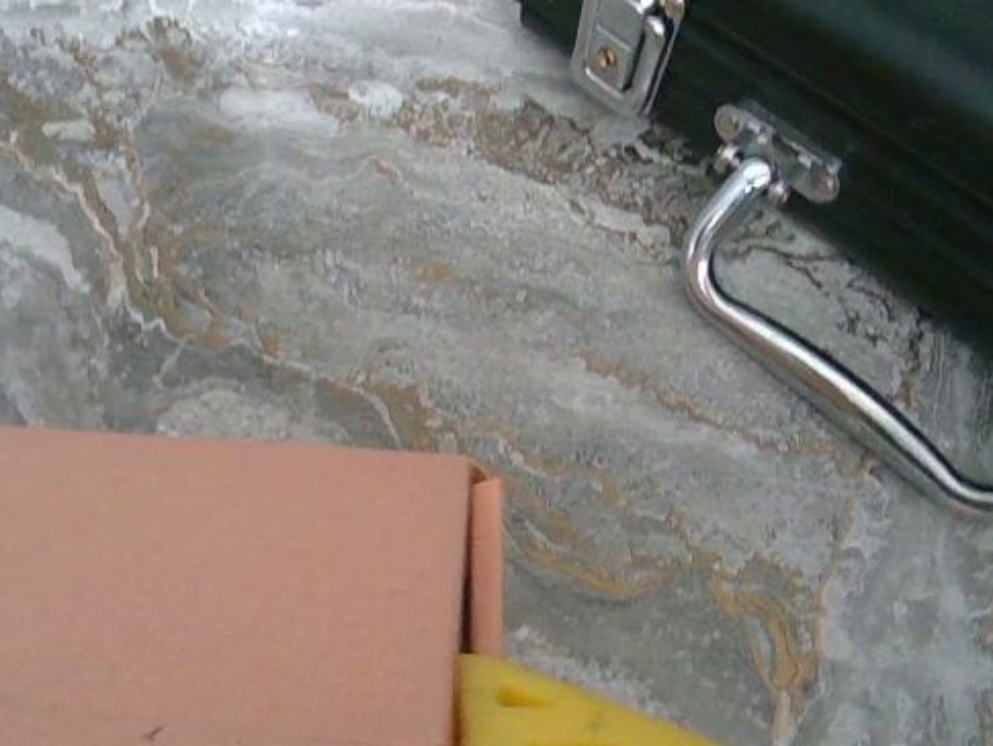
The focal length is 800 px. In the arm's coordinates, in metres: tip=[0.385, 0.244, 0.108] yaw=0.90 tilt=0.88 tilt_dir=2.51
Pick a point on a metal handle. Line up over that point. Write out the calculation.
Metal handle: at (846, 400)
Spot straight below the gripper: (462, 736)
Offset right in the image ≈ 0.095 m
Offset up in the image ≈ 0.073 m
Image right, in the arm's axes = (cos(yaw), sin(yaw)) = (cos(0.90), sin(0.90)) = (0.622, 0.783)
Image up, in the arm's axes = (-sin(yaw), cos(yaw)) = (-0.783, 0.622)
Move = offset right × image right + offset up × image up = 0.095 × (0.622, 0.783) + 0.073 × (-0.783, 0.622) = (0.002, 0.120) m
Goal = tip + move = (0.385, 0.244) + (0.002, 0.120) = (0.387, 0.364) m
Distance to move = √(0.002² + 0.120²) = 0.120 m
Lined up to begin with (within 0.02 m)? 0.120 ≥ 0.02, so no
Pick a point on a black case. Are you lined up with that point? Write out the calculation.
Black case: at (914, 37)
Spot straight below the gripper: (462, 736)
Offset right in the image ≈ 0.100 m
Offset up in the image ≈ 0.129 m
Image right, in the arm's axes = (cos(yaw), sin(yaw)) = (cos(0.90), sin(0.90)) = (0.622, 0.783)
Image up, in the arm's axes = (-sin(yaw), cos(yaw)) = (-0.783, 0.622)
Move = offset right × image right + offset up × image up = 0.100 × (0.622, 0.783) + 0.129 × (-0.783, 0.622) = (-0.039, 0.159) m
Goal = tip + move = (0.385, 0.244) + (-0.039, 0.159) = (0.346, 0.403) m
Distance to move = √((-0.039)² + 0.159²) = 0.164 m
Lined up (within 0.02 m)? 0.164 ≥ 0.02, so no
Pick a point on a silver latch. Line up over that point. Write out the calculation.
Silver latch: at (631, 13)
Spot straight below the gripper: (462, 736)
Offset right in the image ≈ 0.048 m
Offset up in the image ≈ 0.160 m
Image right, in the arm's axes = (cos(yaw), sin(yaw)) = (cos(0.90), sin(0.90)) = (0.622, 0.783)
Image up, in the arm's axes = (-sin(yaw), cos(yaw)) = (-0.783, 0.622)
Move = offset right × image right + offset up × image up = 0.048 × (0.622, 0.783) + 0.160 × (-0.783, 0.622) = (-0.095, 0.137) m
Goal = tip + move = (0.385, 0.244) + (-0.095, 0.137) = (0.290, 0.381) m
Distance to move = √((-0.095)² + 0.137²) = 0.167 m
Lined up to begin with (within 0.02 m)? 0.167 ≥ 0.02, so no
